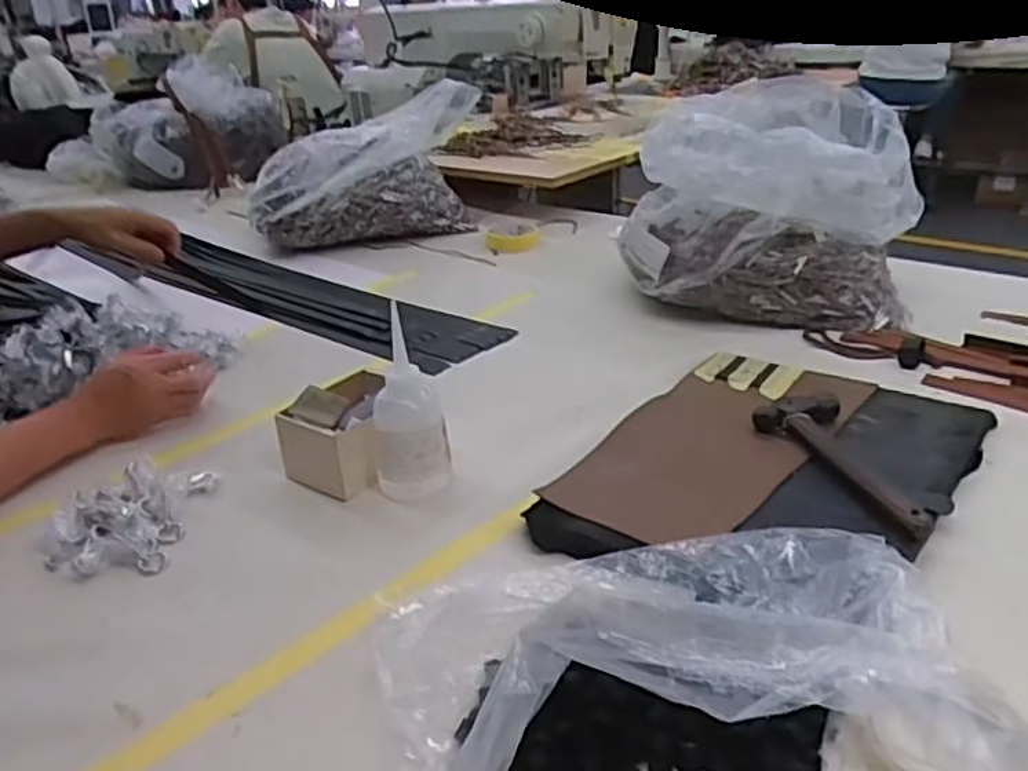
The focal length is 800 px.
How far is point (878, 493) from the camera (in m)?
0.64
